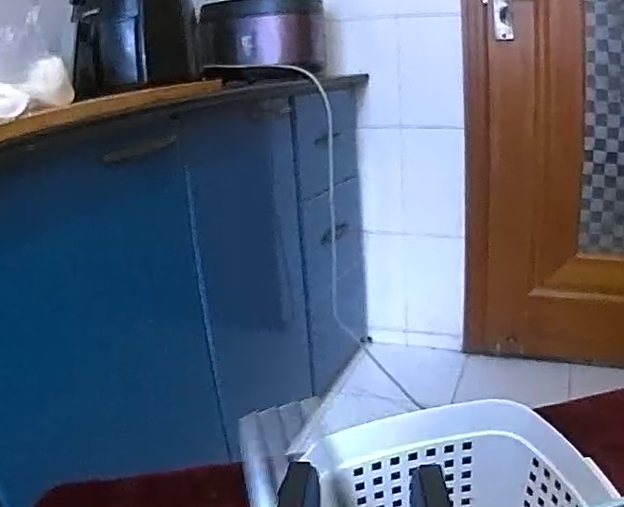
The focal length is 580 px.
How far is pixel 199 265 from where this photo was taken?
35.99 inches

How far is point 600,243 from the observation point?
4.489 feet

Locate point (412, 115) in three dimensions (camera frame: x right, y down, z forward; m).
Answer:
(0.256, -0.366, 1.486)

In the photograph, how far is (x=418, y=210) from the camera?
1.560 metres

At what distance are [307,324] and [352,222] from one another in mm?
347

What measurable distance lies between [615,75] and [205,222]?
1022 millimetres

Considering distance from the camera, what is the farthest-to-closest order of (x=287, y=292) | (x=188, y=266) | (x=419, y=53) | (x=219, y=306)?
(x=419, y=53)
(x=287, y=292)
(x=219, y=306)
(x=188, y=266)

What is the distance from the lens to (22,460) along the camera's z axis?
1.902 ft

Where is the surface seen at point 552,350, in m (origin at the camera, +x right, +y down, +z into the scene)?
(0.662, 0.257, 1.492)

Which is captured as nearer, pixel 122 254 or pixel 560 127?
pixel 122 254

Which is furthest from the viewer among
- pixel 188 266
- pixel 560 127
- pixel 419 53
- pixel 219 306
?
pixel 419 53

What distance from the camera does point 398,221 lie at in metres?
1.592

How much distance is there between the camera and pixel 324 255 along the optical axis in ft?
4.533

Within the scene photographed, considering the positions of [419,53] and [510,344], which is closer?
[419,53]

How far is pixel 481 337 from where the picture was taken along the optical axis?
157.5 centimetres

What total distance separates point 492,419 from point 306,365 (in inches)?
42.05

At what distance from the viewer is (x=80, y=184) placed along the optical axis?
0.668 metres

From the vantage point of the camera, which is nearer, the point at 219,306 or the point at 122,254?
the point at 122,254

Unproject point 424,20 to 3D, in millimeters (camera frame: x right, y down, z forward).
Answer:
(272, -603, 1389)

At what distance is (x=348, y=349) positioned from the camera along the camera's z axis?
1.581 meters

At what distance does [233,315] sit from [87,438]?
1.267 feet

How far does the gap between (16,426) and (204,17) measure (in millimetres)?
1065

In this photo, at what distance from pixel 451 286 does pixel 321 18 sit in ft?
2.627
